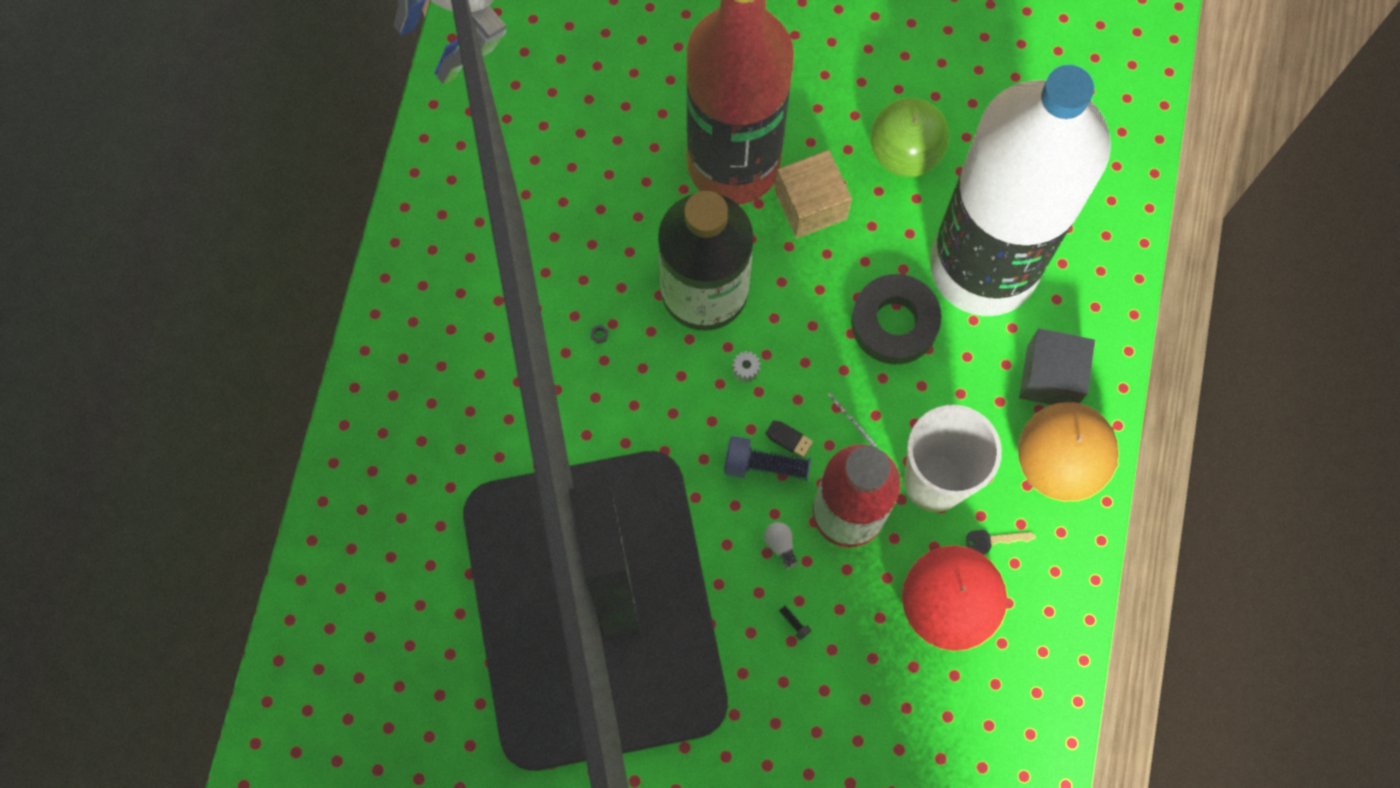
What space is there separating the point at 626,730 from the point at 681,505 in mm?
172

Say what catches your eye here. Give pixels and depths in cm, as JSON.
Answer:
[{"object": "bottle", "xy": [705, 260], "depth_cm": 119.1}, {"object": "key", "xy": [987, 540], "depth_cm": 126.4}]

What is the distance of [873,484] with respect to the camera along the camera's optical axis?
1.128m

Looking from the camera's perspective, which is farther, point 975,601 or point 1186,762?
point 1186,762

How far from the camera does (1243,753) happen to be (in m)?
1.591

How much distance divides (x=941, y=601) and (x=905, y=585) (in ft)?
0.123

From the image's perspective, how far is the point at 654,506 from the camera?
126.3 cm

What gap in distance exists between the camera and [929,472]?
4.191ft

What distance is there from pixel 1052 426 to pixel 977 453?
5.9cm

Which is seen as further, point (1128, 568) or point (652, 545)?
point (1128, 568)

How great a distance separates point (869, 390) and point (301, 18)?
0.689m

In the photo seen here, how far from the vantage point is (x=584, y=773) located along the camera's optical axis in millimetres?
1218

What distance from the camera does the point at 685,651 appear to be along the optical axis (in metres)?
1.233

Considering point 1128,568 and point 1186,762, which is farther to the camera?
point 1128,568

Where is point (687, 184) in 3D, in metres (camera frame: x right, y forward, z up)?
(-0.010, 1.347, 0.169)

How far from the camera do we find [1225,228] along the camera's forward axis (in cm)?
208.2

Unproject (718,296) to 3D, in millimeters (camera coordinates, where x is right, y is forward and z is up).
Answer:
(14, 1238, 72)

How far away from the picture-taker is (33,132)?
3.639 ft
